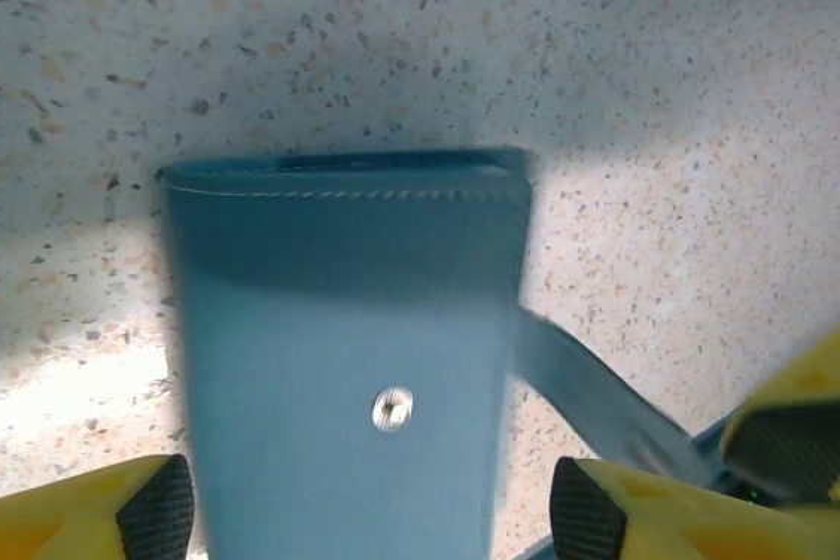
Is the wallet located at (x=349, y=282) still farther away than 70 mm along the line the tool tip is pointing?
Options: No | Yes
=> No
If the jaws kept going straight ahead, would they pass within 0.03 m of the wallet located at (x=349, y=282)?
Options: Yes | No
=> Yes
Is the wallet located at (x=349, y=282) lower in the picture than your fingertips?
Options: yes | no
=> no
